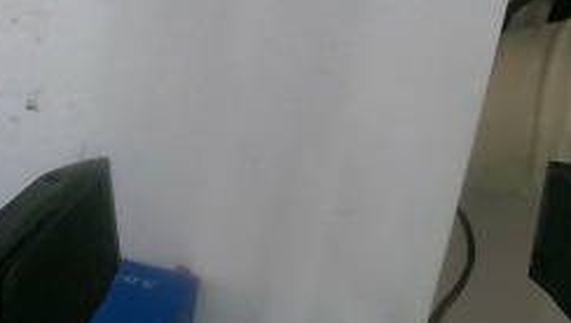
farther from camera: the spot at x=569, y=211 or the spot at x=5, y=165?
The spot at x=5, y=165
Next, the distance between the white bench located at x=246, y=45 and the spot at x=33, y=153.
About 14.6 centimeters
For the log: distance between the spot at x=202, y=1 and the spot at x=569, y=211?
About 24.7 centimeters
If you measured straight from the spot at x=197, y=209 to the spot at x=5, y=165 with a ruler, what would you get?
About 12.3 centimeters
